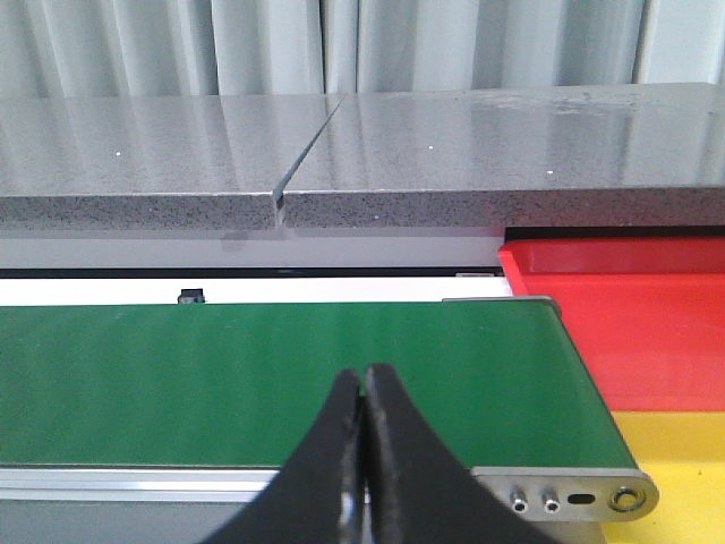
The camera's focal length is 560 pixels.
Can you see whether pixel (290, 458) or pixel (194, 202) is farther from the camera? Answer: Pixel (194, 202)
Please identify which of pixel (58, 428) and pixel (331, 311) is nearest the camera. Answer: Pixel (58, 428)
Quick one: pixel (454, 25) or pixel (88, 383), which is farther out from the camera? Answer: Pixel (454, 25)
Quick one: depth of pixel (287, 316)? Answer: 375mm
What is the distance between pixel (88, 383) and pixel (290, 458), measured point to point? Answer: 281mm
